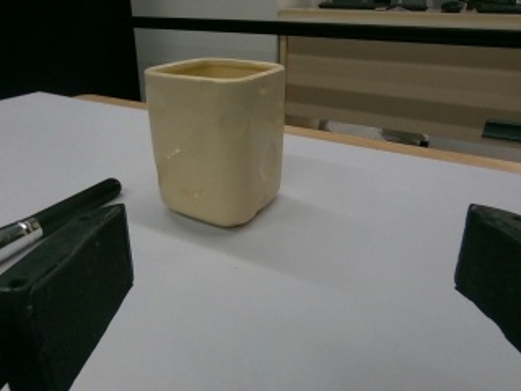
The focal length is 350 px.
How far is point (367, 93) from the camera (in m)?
1.37
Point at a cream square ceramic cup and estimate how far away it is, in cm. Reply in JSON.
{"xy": [215, 96], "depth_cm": 21.2}
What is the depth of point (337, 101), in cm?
144.3
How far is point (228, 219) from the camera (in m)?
0.26
